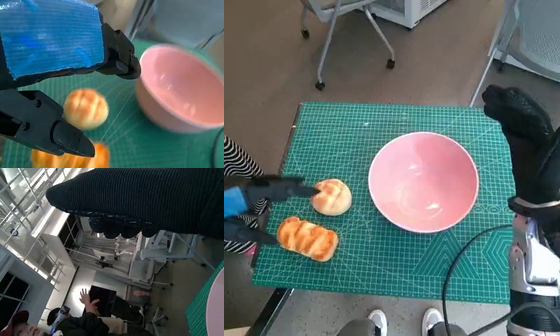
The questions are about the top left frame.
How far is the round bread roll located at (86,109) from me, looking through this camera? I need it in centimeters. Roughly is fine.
28 cm
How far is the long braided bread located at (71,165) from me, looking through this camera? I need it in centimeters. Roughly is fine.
21 cm
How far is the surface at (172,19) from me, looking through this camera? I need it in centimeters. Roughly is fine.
108 cm
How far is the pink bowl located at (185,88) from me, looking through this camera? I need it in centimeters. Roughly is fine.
41 cm
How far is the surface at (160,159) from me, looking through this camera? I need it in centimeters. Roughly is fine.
31 cm
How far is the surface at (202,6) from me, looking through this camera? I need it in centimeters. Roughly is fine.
97 cm
